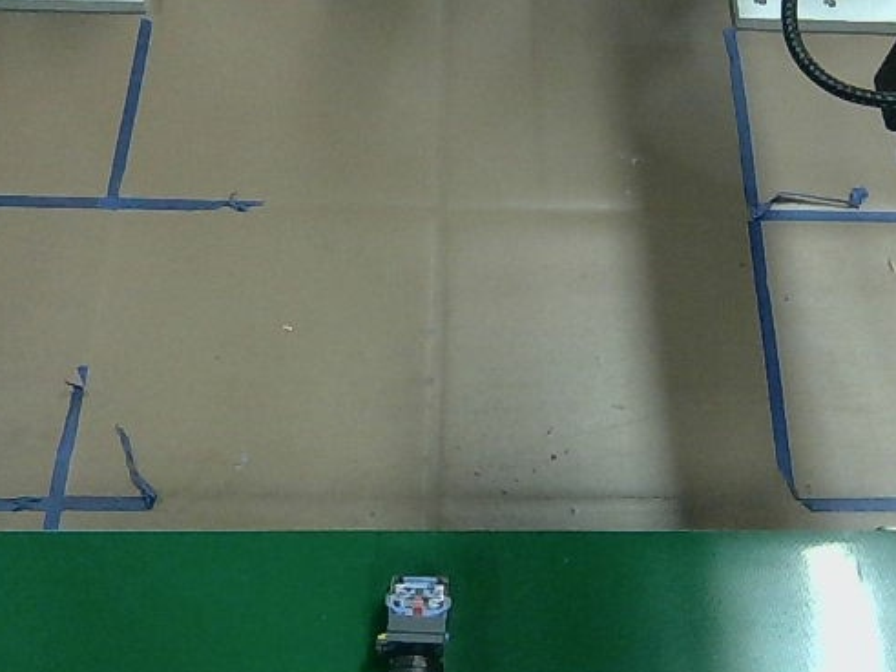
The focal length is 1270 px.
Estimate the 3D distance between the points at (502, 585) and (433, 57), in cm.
47.4
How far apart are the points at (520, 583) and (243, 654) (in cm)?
16.6
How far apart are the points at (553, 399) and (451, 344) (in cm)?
8.4
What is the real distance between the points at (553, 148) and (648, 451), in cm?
26.5
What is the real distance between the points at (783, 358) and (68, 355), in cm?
51.2
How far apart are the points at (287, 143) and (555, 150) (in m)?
0.211
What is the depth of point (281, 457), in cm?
86.7
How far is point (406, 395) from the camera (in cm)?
89.5
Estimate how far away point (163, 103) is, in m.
1.015
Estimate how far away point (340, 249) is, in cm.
95.1
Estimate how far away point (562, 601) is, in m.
0.759
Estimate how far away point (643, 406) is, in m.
0.900
